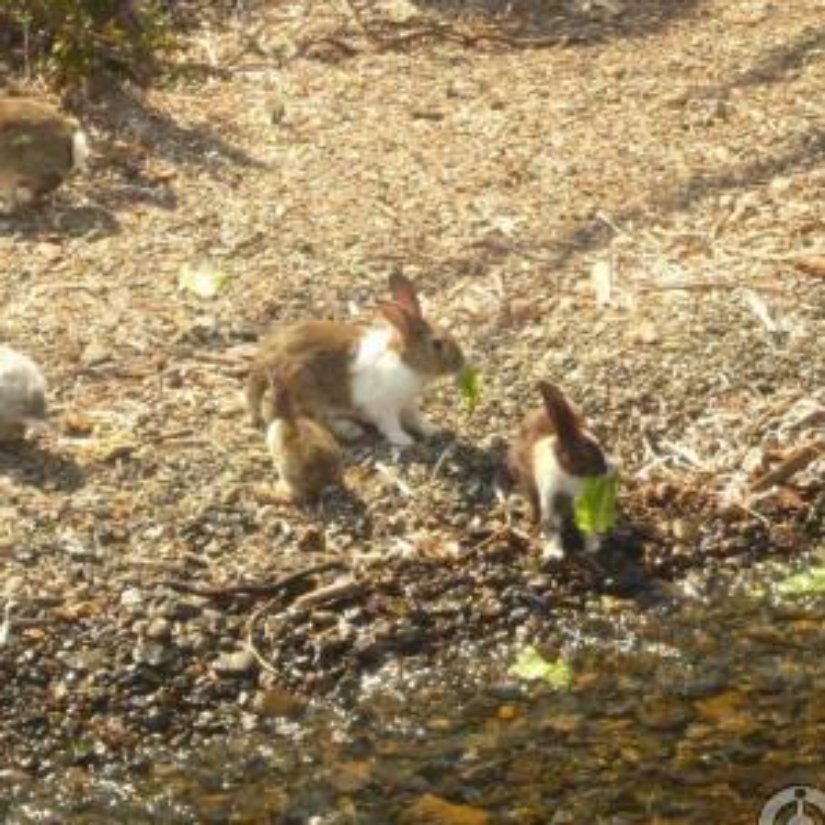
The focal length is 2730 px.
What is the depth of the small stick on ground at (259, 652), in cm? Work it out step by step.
Opposite edges: (270, 600), (274, 678)
True size ≈ 19.6 cm
Size in pixels = sqrt((274 - 270)^2 + (678 - 600)^2) = 78 px
Depth = focal length * true size / size in pixels = 2730 * 19.6 / 78 = 686.0 cm
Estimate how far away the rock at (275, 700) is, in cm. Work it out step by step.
Opposite edges: (253, 702), (303, 704)
True size ≈ 12.3 cm
Size in pixels = sqrt((303 - 253)^2 + (704 - 702)^2) = 50 px
Depth = focal length * true size / size in pixels = 2730 * 12.3 / 50 = 671.6 cm
